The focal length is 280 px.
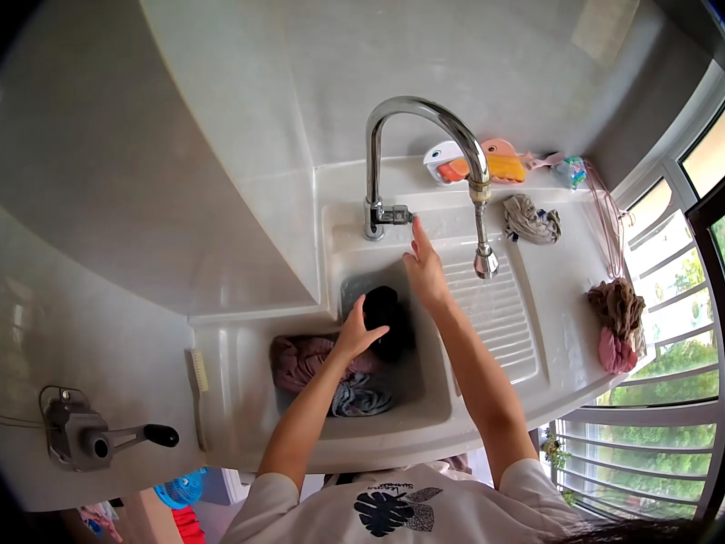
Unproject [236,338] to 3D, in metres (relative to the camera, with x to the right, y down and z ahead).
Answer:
(-0.275, 0.144, 0.552)

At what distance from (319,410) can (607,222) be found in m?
0.94

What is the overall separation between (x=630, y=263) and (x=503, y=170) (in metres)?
0.54

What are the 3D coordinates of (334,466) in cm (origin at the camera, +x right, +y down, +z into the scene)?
(-6.0, 39.7, 46.7)

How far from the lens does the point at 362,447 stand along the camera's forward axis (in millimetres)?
471

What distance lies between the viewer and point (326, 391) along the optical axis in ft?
1.53

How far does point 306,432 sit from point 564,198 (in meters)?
0.82

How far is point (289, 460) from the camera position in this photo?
13.11 inches

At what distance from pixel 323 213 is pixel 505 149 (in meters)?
0.48

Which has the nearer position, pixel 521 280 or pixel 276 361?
pixel 521 280

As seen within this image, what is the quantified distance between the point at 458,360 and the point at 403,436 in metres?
0.21

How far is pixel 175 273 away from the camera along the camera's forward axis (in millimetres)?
519

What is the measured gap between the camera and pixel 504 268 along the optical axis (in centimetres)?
60.2

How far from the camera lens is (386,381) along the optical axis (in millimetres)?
658

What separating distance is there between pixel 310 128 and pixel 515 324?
2.016ft

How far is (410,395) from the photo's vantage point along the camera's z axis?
62.4cm

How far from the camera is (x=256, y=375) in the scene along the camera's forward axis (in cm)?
56.9

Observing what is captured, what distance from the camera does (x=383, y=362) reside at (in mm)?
677

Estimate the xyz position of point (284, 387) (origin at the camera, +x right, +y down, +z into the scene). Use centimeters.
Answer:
(-19.3, 28.5, 62.9)
